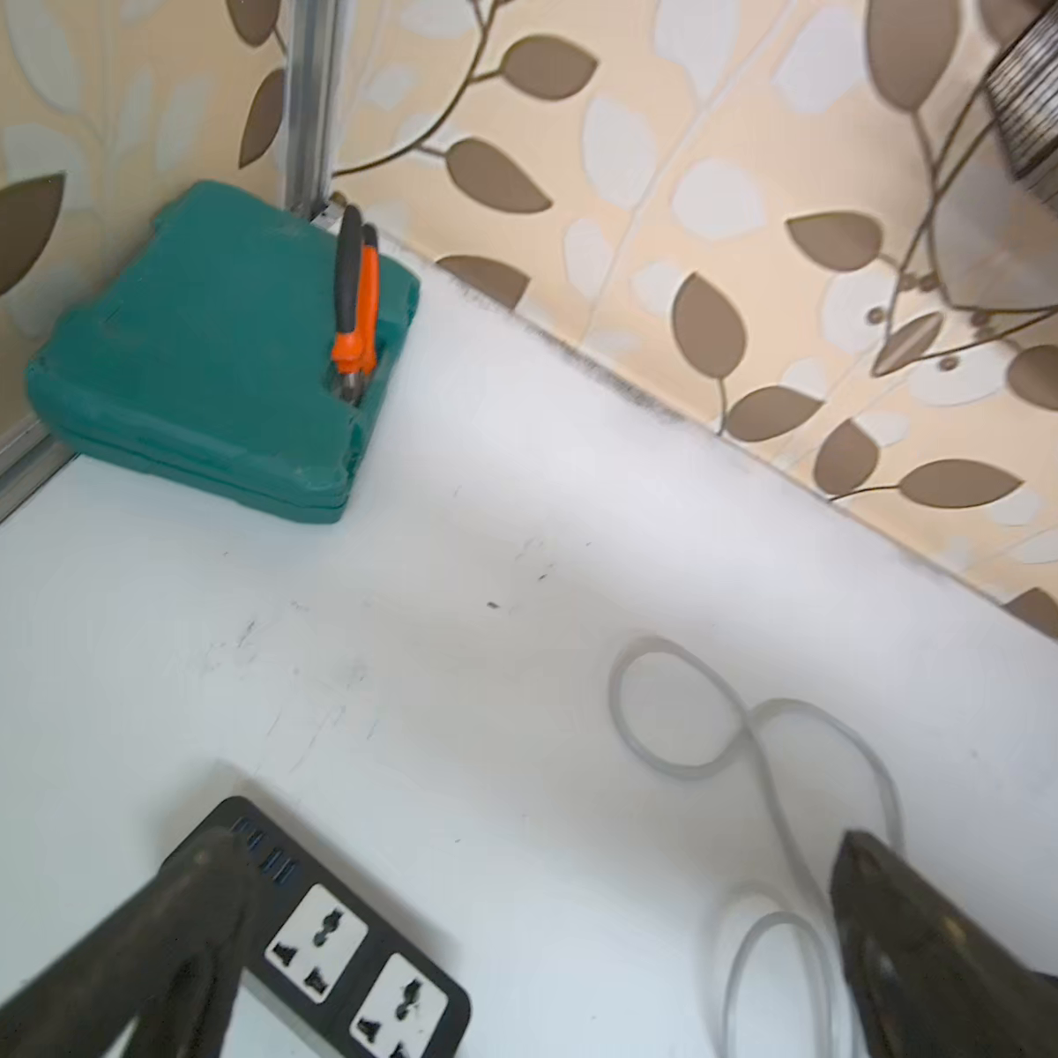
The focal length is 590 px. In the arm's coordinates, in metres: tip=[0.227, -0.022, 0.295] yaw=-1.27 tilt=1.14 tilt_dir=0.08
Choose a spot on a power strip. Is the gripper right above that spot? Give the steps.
Power strip: pixel (358, 982)
Going straight down, the gripper lands at: (314, 942)
Gap right in the image ≈ 0.024 m
Gap up in the image ≈ -0.015 m
Image right, in the arm's axes = (cos(yaw), sin(yaw)) = (cos(-1.27), sin(-1.27)) = (0.296, -0.955)
Image up, in the arm's axes = (-sin(yaw), cos(yaw)) = (0.955, 0.296)
Move = gap right × image right + gap up × image up = 0.024 × (0.296, -0.955) + (-0.015) × (0.955, 0.296) = (-0.007, -0.027) m
Goal = tip + move = (0.227, -0.022) + (-0.007, -0.027) = (0.220, -0.049) m
Length of the move = √((-0.007)² + (-0.027)²) = 0.028 m
Lined up (within 0.02 m)? 0.028 ≥ 0.02, so no
